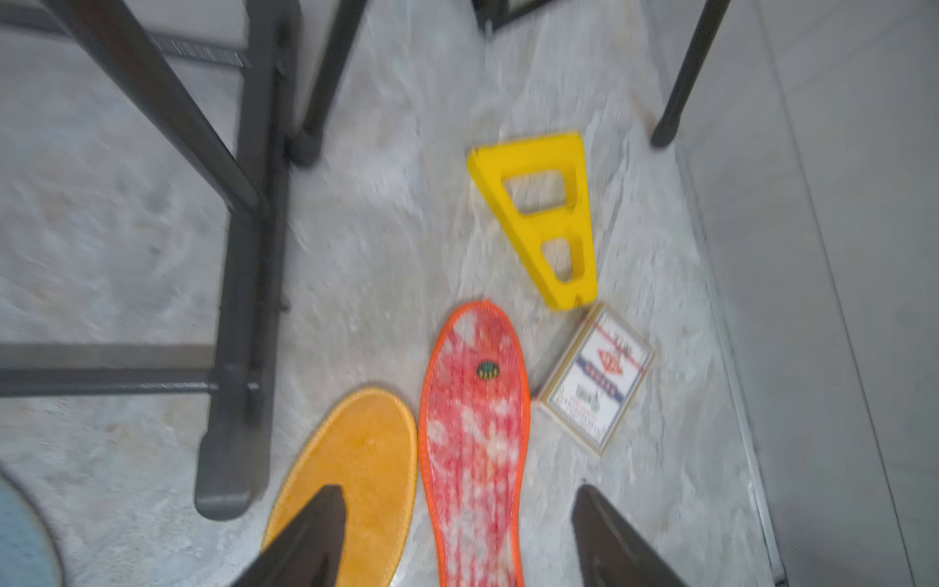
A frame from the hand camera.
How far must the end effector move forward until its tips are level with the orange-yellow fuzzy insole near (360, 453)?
0.084 m

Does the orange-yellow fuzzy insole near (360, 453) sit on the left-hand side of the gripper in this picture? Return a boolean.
true

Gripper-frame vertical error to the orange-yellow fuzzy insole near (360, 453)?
0.079 m down

